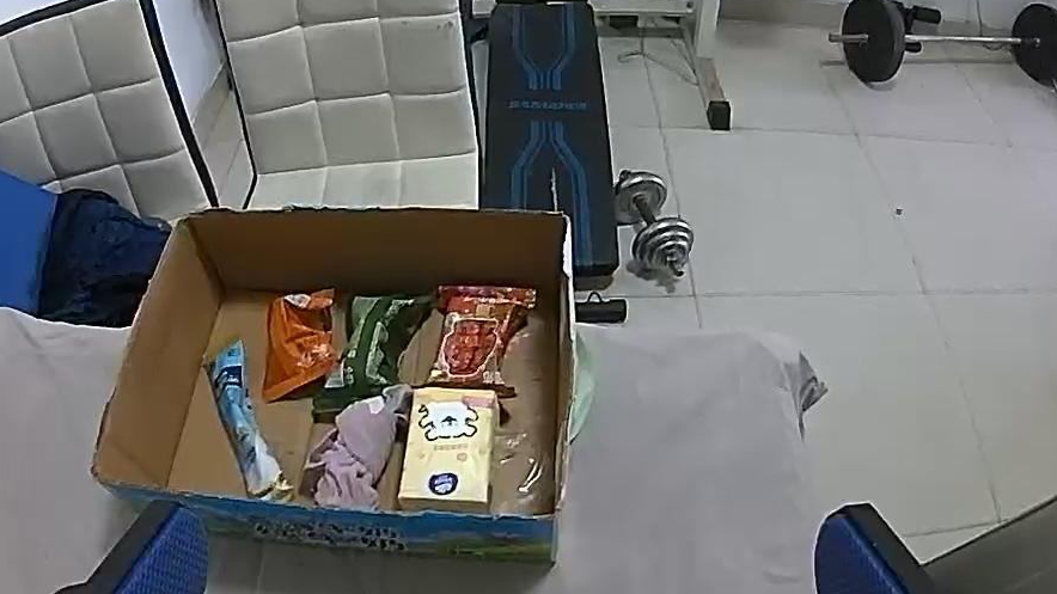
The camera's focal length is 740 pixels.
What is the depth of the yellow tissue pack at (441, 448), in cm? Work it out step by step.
Physical size ≈ 6.4 cm
Endpoints: (405, 444), (493, 454)
Size in the image = √((493 - 405)² + (454 - 444)²) = 89 px
Distance from the camera = focal length × physical size / size in the image = 740 × 6.4 / 89 = 53.2 cm
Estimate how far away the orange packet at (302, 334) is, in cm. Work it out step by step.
Physical size ≈ 8.3 cm
Endpoints: (299, 393), (305, 294)
Size in the image = √((305 - 299)² + (393 - 294)²) = 99 px
Distance from the camera = focal length × physical size / size in the image = 740 × 8.3 / 99 = 62.0 cm
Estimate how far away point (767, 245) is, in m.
1.63
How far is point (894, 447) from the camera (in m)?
1.30
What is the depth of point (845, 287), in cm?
154.5
